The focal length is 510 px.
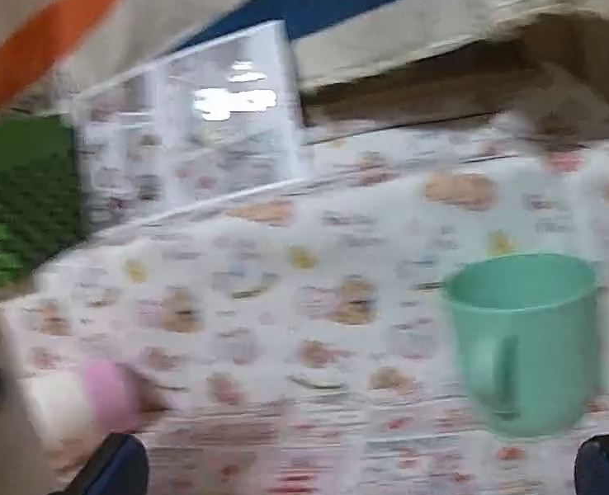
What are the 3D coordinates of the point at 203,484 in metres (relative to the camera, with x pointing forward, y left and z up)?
(0.294, 0.068, -0.149)

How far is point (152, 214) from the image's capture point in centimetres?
45.9

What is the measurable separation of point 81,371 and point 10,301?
0.387ft

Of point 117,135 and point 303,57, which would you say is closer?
point 303,57

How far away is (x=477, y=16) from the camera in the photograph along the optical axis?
0.748ft

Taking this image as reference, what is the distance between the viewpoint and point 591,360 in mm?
240

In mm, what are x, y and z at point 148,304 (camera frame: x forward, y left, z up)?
(380, 122, -42)

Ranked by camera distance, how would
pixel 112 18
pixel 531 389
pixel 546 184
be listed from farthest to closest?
pixel 112 18 > pixel 546 184 > pixel 531 389

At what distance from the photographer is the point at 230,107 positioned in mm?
448

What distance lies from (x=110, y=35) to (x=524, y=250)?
437 millimetres

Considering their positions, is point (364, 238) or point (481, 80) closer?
point (364, 238)

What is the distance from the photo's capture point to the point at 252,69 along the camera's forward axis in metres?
0.45

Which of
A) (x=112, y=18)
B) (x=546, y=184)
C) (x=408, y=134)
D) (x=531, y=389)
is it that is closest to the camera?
(x=531, y=389)

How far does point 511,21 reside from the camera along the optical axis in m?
0.21

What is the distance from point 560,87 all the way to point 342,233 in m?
0.23

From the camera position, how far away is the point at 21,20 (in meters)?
0.44

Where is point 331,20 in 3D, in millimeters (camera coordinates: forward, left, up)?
(369, -17, 178)

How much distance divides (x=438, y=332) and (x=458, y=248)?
64 millimetres

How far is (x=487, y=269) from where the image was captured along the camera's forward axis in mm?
304

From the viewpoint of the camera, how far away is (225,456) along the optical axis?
0.32 m

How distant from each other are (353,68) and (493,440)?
0.28m
